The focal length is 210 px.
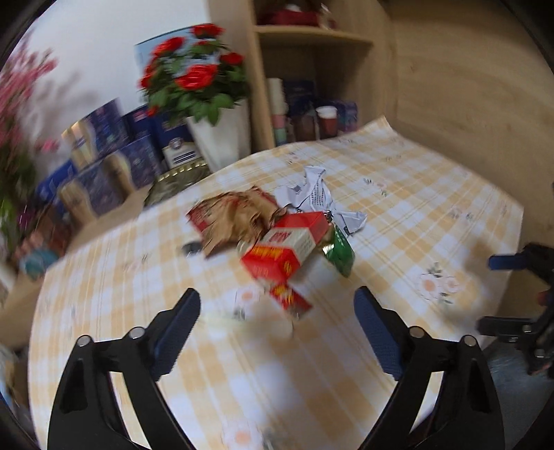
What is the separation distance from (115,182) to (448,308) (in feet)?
2.803

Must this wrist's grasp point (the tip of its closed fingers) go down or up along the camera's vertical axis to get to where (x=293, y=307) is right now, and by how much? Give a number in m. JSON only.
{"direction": "down", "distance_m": 0.050}

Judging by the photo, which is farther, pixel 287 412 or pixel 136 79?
pixel 136 79

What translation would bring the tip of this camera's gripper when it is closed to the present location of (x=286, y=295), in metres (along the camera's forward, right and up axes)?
(0.100, 0.012, -0.038)

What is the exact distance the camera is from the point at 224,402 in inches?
6.03

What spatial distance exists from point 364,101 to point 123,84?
89.5 cm

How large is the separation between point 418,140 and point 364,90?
0.268 m

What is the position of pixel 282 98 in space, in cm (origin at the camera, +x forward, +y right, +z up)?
(50.4, 1.8, 36.1)

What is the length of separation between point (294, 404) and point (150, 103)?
1.847 feet

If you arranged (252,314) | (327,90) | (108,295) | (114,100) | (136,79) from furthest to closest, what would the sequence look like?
(327,90), (136,79), (114,100), (108,295), (252,314)

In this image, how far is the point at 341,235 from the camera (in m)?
0.236

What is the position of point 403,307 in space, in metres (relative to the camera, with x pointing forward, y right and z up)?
(0.200, 0.146, -0.089)

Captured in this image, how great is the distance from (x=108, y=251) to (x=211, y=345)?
0.329 metres

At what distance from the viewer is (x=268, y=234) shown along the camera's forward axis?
23.4 cm

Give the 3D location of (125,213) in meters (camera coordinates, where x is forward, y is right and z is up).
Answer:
(0.513, -0.442, 0.048)

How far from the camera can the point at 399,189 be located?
366 millimetres

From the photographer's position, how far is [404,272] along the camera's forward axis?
0.770 feet

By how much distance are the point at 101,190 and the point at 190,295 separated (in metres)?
0.667

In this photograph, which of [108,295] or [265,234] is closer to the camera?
[265,234]

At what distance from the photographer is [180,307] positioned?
0.087 meters

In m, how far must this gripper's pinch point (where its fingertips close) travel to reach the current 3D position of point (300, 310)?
0.107

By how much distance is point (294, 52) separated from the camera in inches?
25.84

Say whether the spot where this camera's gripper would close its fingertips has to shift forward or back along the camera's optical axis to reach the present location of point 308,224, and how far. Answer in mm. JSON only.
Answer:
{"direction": "forward", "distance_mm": 86}

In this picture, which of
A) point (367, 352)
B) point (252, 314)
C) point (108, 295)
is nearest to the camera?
point (367, 352)

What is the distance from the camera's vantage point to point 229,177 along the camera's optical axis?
1.594ft

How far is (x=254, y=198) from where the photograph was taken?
282 millimetres

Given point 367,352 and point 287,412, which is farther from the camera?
point 367,352
